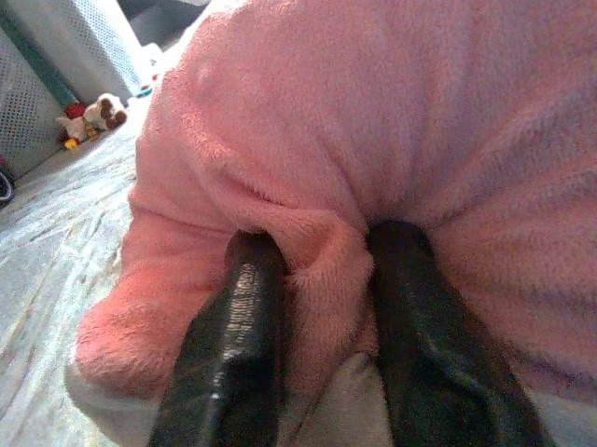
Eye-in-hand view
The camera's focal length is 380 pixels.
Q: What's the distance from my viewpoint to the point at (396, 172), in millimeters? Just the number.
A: 85
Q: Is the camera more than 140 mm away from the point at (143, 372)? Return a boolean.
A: false
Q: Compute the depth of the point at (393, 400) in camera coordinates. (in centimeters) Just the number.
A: 6.6
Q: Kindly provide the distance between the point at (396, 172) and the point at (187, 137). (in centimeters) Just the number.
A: 5.2
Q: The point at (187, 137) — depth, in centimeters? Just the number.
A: 9.4
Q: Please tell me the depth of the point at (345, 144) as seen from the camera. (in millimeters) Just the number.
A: 84
